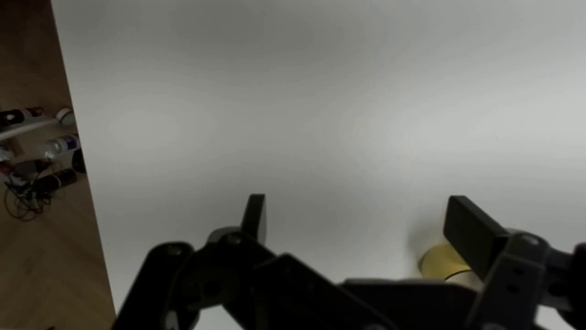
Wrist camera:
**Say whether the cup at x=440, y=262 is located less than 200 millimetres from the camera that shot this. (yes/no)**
no

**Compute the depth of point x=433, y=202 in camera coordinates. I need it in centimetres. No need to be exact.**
48 centimetres

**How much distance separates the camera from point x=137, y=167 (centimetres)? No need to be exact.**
53 centimetres

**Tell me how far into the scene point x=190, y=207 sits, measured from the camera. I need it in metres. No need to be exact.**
0.54 metres

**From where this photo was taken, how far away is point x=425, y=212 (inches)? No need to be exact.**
19 inches

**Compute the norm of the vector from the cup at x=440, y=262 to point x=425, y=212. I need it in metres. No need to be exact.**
0.07 metres

